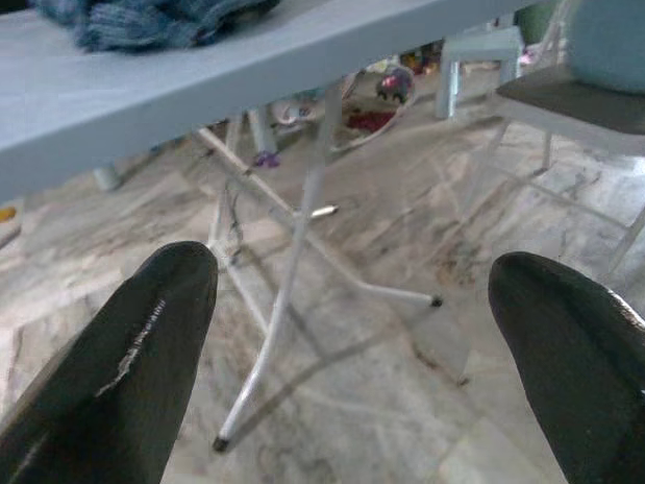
### How far from the camera would you say the spot at 386,451 is, in centimeters? Digits only.
80.8

### depth check: the spot at 126,255 vs the spot at 229,33, which is farther
spot at 126,255

### Say how far the spot at 400,41 is from the spot at 126,255. (in centimeters) Digits only.
116.1

### Distance of the spot at 391,11 from the lens, in centimeters? Digits only.
42.5

### Which one is farther, camera-wise: the spot at 400,41 or the spot at 530,379?
spot at 400,41

### Please estimate how far the spot at 386,451 lies from the spot at 530,379. (in centimeters) Digits only.
81.6

### Tell me the distance from the camera to the spot at 275,424. (in centimeters) Digits only.
86.7

